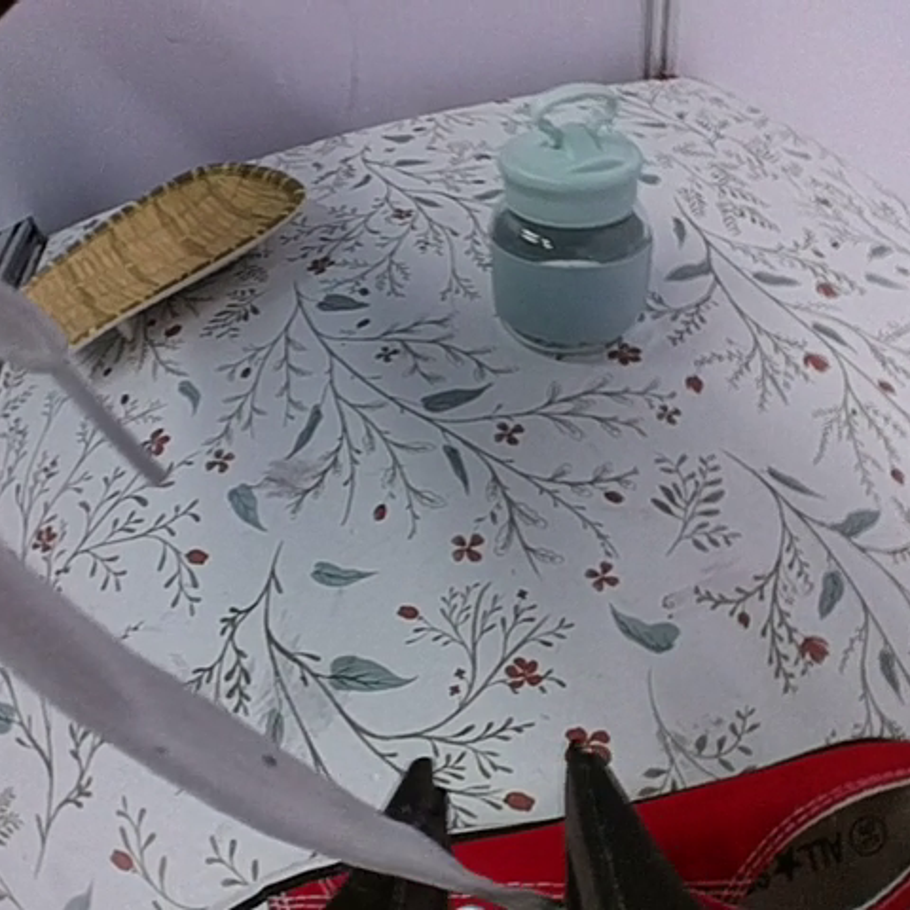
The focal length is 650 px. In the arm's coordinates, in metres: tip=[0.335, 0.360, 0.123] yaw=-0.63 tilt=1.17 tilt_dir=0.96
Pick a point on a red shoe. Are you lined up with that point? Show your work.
Red shoe: pixel (848, 825)
Going straight down, the gripper lands at: (521, 837)
Error right in the image ≈ 0.100 m
Error up in the image ≈ -0.009 m
Image right, in the arm's axes = (cos(yaw), sin(yaw)) = (cos(-0.63), sin(-0.63)) = (0.808, -0.589)
Image up, in the arm's axes = (-sin(yaw), cos(yaw)) = (0.589, 0.808)
Move = error right × image right + error up × image up = 0.100 × (0.808, -0.589) + (-0.009) × (0.589, 0.808) = (0.075, -0.066) m
New position = tip + move = (0.335, 0.360) + (0.075, -0.066) = (0.410, 0.294) m
Length of the move = √(0.075² + (-0.066)²) = 0.100 m
Lined up (within 0.02 m)? 0.100 ≥ 0.02, so no
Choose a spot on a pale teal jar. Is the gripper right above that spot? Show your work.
Pale teal jar: pixel (571, 236)
Going straight down, the gripper lands at: (521, 837)
Error right in the image ≈ 0.033 m
Error up in the image ≈ 0.228 m
Image right, in the arm's axes = (cos(yaw), sin(yaw)) = (cos(-0.63), sin(-0.63)) = (0.808, -0.589)
Image up, in the arm's axes = (-sin(yaw), cos(yaw)) = (0.589, 0.808)
Move = error right × image right + error up × image up = 0.033 × (0.808, -0.589) + 0.228 × (0.589, 0.808) = (0.161, 0.165) m
New position = tip + move = (0.335, 0.360) + (0.161, 0.165) = (0.496, 0.525) m
Length of the move = √(0.161² + 0.165²) = 0.231 m
Lined up (within 0.02 m)? 0.231 ≥ 0.02, so no
